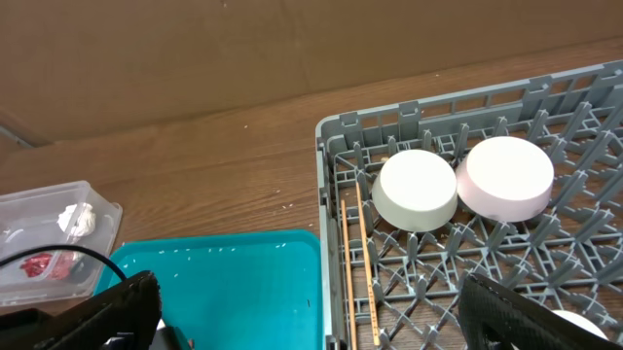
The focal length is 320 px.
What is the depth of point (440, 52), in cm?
62.7
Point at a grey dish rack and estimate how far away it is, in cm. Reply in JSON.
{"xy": [552, 254], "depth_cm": 39.8}
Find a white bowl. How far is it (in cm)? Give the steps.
Position in the image: (414, 189)
Edge pixels: (372, 190), (456, 190)
Size in pixels = 456 - 372 = 84 px
True size ≈ 10.8 cm
Depth = focal length · true size / size in pixels = 320 · 10.8 / 84 = 41.1 cm
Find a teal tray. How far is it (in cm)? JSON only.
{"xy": [238, 280], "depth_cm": 50.4}
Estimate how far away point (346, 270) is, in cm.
45.6
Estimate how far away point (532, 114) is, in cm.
50.2
